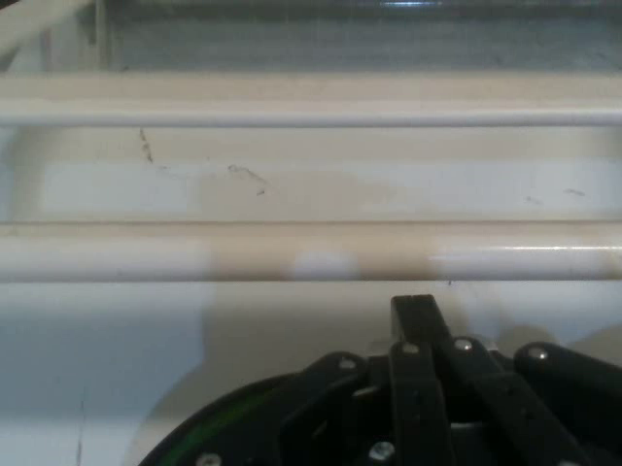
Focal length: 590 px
Q: Estimate the real-world distance between the pale handle bar at (312, 252) and the surface at (398, 216). Use metres. No need to be exact. Use a full sentence.
A: Between the pale handle bar at (312, 252) and the surface at (398, 216), the distance is 0.15 meters.
Q: What's the z-distance of the pale handle bar at (312, 252) from the camera? Use metres. No need to be exact. Use a full sentence.
A: From where the picture was taken, the pale handle bar at (312, 252) is about 0.19 meters away.
Q: What distance is there between the surface at (2, 214) and the surface at (76, 356)? Use metres. No need to be exact. Use a full sentence.
A: The Euclidean distance from the surface at (2, 214) to the surface at (76, 356) measures 0.10 meters.
Q: In this picture, how far from the camera is the surface at (2, 214)? Use metres. No need to be exact. Use a full sentence.
A: Along the camera's viewing axis, the surface at (2, 214) is 0.33 meters out.
Q: How far from the camera would you say the surface at (76, 356) is? Use metres. No need to be exact. Use a full sentence.
A: In camera coordinates, the surface at (76, 356) has a depth of 0.29 meters.
Q: Judging from the image, how far is the surface at (210, 58) from the surface at (385, 226)? Use metres. No need to be exact. Use a full sentence.
A: The 3D distance between the surface at (210, 58) and the surface at (385, 226) comes to 0.25 meters.
